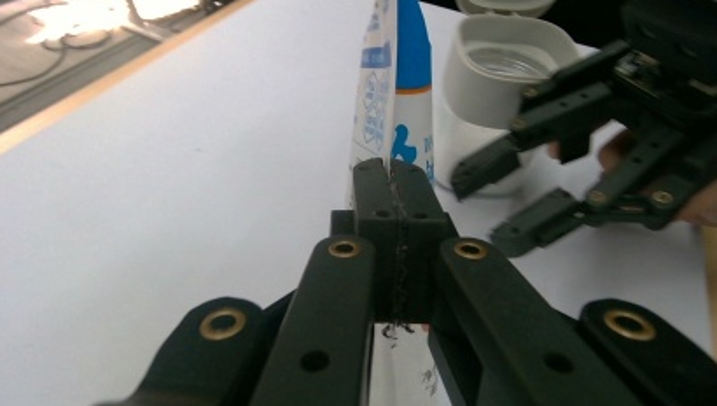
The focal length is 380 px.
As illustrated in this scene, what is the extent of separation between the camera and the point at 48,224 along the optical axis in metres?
0.260

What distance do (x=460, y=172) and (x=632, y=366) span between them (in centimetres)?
15.6

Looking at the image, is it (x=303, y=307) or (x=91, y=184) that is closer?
(x=303, y=307)

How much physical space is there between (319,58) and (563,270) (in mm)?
308

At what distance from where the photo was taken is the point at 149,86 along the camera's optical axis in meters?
0.362

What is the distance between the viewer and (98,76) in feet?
4.679

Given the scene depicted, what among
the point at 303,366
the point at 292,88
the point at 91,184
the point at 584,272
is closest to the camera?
the point at 303,366

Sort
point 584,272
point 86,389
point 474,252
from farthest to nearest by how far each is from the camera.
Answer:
point 584,272
point 86,389
point 474,252

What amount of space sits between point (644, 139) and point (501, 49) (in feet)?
0.430

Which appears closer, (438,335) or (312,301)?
(312,301)

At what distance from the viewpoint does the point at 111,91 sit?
0.355m

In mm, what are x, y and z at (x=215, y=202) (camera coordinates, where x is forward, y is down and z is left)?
(278, -1, 104)

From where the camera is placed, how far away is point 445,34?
0.448m

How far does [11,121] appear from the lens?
125.9 centimetres

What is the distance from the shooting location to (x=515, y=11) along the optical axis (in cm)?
26.1

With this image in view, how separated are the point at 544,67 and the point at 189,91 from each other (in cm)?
30.5

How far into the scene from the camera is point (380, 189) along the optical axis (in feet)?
0.329

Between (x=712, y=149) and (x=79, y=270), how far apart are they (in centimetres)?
33.7

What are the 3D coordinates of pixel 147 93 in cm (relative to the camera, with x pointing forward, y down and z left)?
(35.6, -10.3, 19.8)

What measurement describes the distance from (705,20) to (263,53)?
36.4 centimetres

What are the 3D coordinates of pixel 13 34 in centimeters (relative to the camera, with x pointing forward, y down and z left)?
(158.9, -70.8, 144.8)

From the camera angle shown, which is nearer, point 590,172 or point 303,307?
point 303,307

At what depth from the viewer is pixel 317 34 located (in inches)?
17.20
